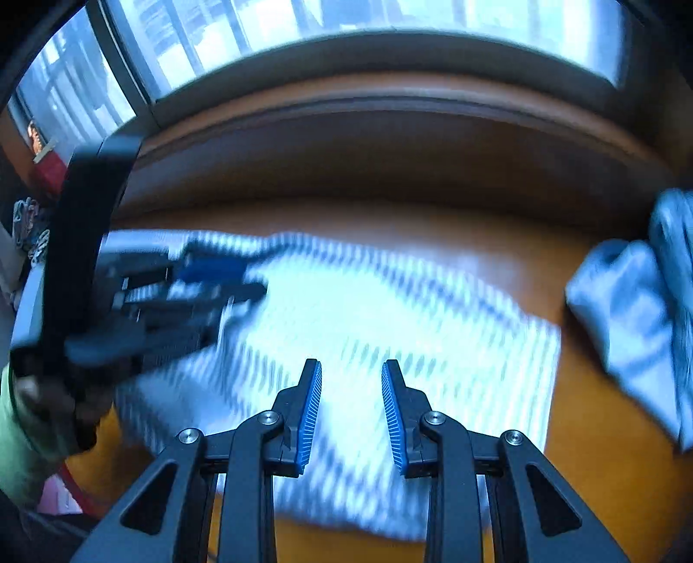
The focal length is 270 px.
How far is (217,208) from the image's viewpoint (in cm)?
30.9

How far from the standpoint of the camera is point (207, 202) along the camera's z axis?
0.32 m

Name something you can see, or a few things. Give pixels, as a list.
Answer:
- green sleeve (17, 433)
